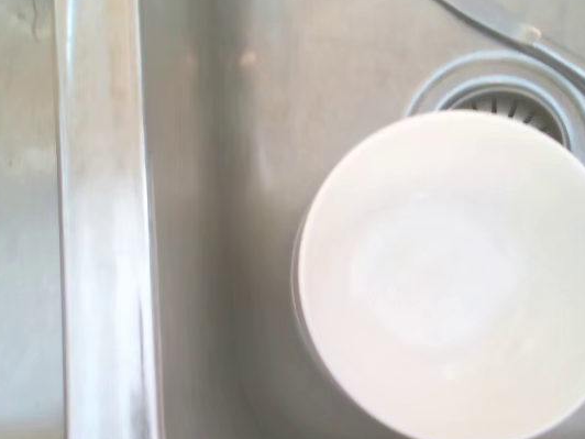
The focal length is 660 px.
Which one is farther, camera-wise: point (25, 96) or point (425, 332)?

point (25, 96)

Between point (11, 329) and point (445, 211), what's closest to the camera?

point (445, 211)

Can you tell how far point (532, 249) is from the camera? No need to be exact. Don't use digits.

three hundred twenty-five millimetres

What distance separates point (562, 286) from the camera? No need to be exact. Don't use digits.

three hundred nineteen millimetres

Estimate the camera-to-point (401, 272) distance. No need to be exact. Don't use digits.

three hundred thirty-two millimetres

